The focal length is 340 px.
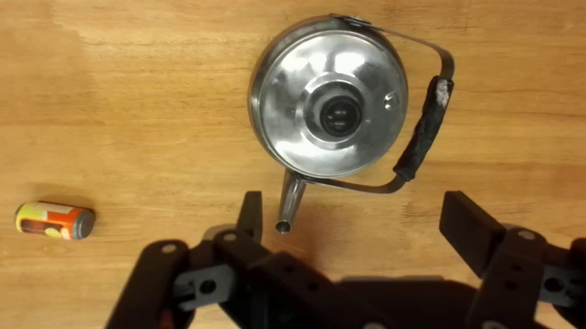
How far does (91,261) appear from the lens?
346 millimetres

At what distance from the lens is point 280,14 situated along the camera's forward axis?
262 mm

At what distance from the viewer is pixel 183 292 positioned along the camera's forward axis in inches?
4.16

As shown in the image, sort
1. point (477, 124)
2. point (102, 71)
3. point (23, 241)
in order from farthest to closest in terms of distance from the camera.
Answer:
point (23, 241)
point (477, 124)
point (102, 71)

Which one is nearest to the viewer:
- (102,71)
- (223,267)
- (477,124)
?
(223,267)

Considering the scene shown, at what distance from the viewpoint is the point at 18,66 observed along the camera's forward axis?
0.885ft

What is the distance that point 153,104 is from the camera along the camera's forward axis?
286mm

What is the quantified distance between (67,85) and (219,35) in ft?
0.436

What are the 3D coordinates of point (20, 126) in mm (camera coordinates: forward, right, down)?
(289, -235, -34)

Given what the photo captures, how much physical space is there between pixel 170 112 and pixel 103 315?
0.253 m

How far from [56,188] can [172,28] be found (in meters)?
0.186

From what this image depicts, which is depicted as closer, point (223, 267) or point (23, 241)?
point (223, 267)

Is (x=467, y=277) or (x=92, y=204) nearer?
(x=92, y=204)

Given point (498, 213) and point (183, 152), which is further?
point (498, 213)

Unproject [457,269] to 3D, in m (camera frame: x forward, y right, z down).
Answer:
(0.365, 0.177, 0.113)

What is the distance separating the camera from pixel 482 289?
81mm

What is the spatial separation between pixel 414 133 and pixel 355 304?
0.184m

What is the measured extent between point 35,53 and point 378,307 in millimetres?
317

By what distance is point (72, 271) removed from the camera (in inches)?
13.78

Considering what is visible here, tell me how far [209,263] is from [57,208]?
271 millimetres

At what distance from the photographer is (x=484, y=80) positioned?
0.288m

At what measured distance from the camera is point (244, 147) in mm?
304

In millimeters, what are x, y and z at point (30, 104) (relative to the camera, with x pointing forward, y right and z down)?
(282, -221, -52)
